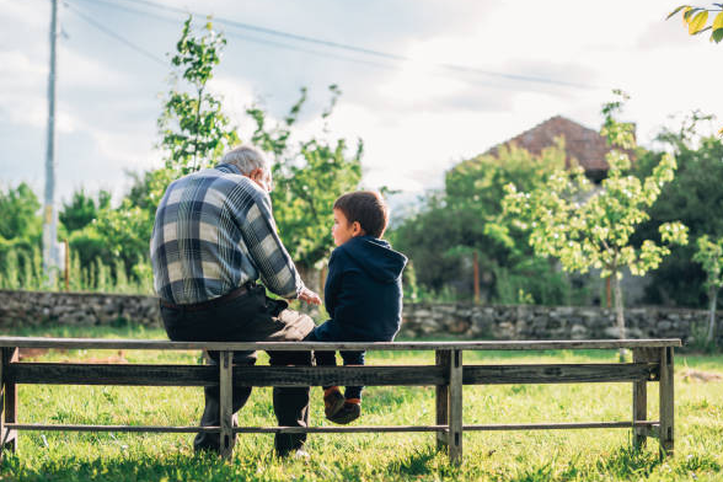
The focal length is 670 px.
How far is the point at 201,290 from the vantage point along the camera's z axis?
3466 millimetres

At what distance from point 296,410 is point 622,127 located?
8939mm

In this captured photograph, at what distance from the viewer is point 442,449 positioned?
4023 mm

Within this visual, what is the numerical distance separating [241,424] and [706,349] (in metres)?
11.5

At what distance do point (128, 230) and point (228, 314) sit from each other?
5.79 meters

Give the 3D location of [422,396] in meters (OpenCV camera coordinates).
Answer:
(0.59, 1.52, 6.50)

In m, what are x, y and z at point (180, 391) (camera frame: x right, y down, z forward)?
(-1.76, 1.46, 6.44)

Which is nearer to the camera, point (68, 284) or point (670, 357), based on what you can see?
point (670, 357)

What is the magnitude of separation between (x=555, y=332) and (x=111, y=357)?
905cm

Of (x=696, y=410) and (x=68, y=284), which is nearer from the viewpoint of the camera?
(x=696, y=410)

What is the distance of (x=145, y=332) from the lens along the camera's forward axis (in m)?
12.2

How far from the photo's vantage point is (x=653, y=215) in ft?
53.3

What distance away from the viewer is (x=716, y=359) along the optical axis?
470 inches

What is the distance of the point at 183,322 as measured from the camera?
3601 millimetres

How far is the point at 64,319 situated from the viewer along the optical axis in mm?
13816

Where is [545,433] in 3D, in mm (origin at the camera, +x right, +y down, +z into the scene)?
(1415, 1481, 5130)

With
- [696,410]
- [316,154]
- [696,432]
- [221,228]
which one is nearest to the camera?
[221,228]

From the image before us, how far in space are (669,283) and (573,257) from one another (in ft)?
23.6

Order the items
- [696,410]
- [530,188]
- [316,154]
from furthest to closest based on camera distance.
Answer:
[530,188], [316,154], [696,410]

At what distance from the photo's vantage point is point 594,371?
4094mm

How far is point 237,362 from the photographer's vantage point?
3.81 metres

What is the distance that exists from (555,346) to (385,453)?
1.22 meters

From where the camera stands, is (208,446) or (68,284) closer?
(208,446)
